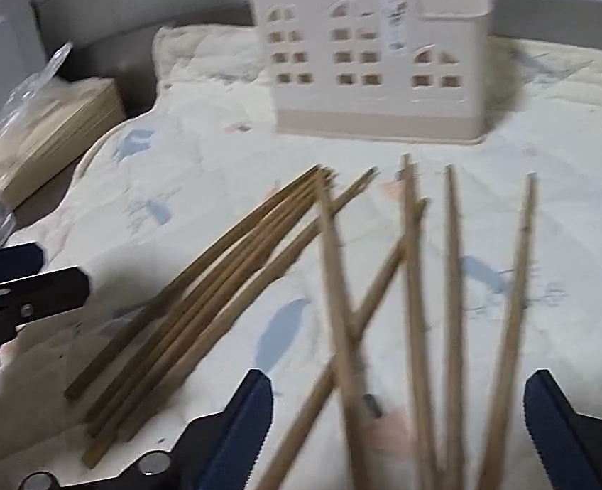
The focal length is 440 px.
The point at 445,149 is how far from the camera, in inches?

The camera is 12.8 in from the point at 445,149.

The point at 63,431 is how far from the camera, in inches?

The camera is 7.7 in from the point at 63,431.

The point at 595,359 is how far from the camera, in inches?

The camera is 6.2 in from the point at 595,359.

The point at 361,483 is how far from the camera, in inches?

The camera is 5.8 in from the point at 361,483.

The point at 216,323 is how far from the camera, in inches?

The camera is 9.0 in from the point at 216,323.

